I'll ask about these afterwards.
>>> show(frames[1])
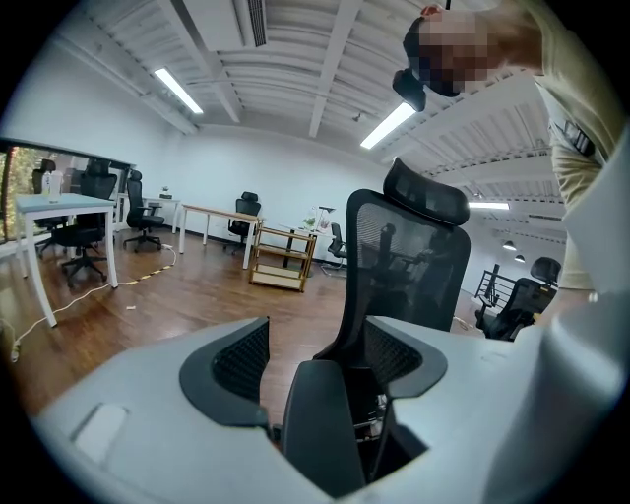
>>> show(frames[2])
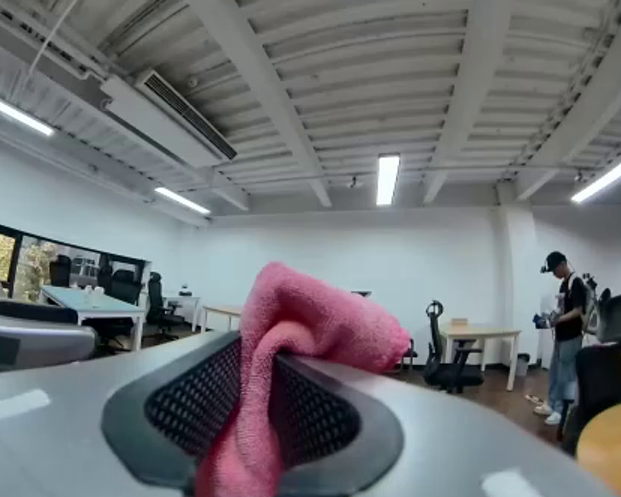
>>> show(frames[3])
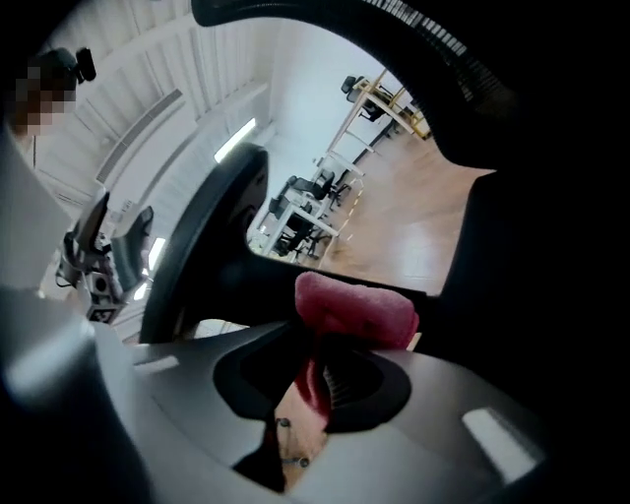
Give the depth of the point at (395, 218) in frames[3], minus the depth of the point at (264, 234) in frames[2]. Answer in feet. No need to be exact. -11 ft.
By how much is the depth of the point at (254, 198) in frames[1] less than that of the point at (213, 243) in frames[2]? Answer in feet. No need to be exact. 6 ft.
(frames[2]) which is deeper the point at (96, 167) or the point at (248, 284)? The point at (248, 284).
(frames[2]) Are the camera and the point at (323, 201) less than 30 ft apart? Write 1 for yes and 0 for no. 1
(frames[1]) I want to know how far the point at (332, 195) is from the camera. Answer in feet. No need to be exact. About 10 ft.
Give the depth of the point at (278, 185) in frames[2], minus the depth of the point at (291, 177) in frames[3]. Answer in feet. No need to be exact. 3 ft.
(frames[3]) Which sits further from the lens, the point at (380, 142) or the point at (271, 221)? The point at (271, 221).
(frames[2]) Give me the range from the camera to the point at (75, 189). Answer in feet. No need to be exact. About 8 ft.
